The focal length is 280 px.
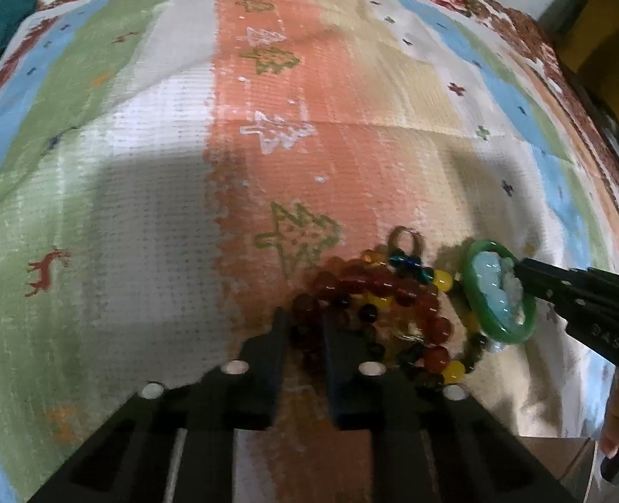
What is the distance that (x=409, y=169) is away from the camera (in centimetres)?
16.3

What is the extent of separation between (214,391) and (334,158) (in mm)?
133

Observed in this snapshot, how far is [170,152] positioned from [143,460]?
142mm

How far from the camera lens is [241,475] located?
0.284 feet

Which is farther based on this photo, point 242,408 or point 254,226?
point 254,226

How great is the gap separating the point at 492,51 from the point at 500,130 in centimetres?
38.0

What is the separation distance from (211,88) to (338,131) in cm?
8.6

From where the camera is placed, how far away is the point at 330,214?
0.139 meters

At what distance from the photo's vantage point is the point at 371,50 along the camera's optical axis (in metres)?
0.205

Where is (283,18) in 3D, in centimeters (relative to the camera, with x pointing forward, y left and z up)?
(20.5, 2.5, 24.0)

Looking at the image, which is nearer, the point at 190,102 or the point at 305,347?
the point at 305,347

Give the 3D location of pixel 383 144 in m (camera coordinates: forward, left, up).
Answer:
(0.165, -0.049, 0.070)

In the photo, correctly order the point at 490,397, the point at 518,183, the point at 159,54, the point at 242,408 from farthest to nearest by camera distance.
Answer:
the point at 518,183 > the point at 159,54 > the point at 490,397 > the point at 242,408

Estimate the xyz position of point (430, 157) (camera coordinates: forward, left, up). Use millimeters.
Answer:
(173, -86, 66)

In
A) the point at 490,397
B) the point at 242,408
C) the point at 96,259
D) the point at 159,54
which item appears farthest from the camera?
the point at 159,54

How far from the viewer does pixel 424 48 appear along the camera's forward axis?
25.1 centimetres

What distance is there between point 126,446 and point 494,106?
1.223 ft

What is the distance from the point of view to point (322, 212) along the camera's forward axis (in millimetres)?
139

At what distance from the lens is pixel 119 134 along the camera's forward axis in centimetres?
11.9

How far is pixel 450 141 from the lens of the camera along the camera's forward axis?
18.7 centimetres

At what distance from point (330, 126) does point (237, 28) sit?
151 mm

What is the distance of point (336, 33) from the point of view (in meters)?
0.206
